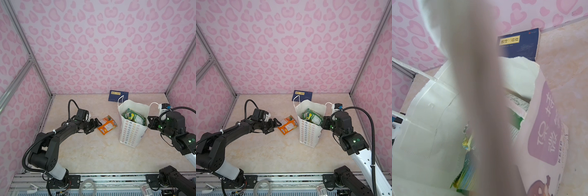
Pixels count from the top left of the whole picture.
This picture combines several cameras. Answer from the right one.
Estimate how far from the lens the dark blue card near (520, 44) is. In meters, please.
About 0.525 meters.
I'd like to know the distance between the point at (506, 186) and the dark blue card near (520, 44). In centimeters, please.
Best guess: 52.3 centimeters.
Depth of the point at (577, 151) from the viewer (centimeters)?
Somewhere near 29.8 centimeters.
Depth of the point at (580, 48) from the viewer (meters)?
About 0.401 meters.
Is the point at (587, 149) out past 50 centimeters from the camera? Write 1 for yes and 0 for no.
0
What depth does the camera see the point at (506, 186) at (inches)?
Somewhere near 2.9 inches.
